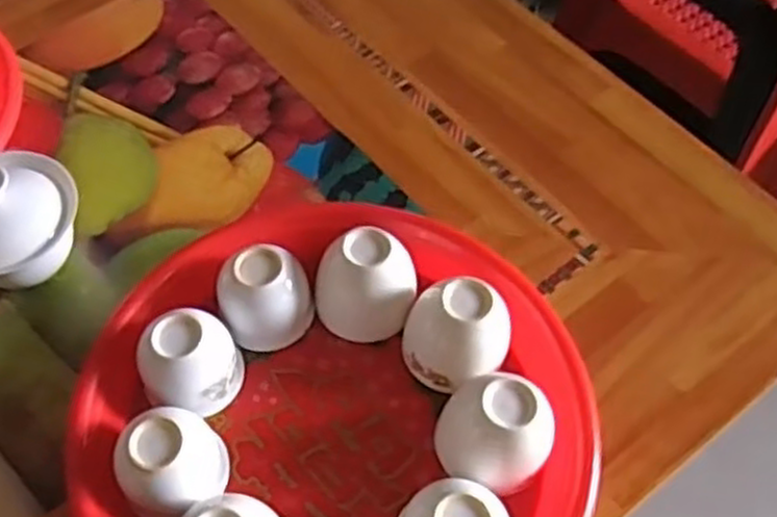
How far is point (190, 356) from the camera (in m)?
0.407
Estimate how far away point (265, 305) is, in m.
0.425
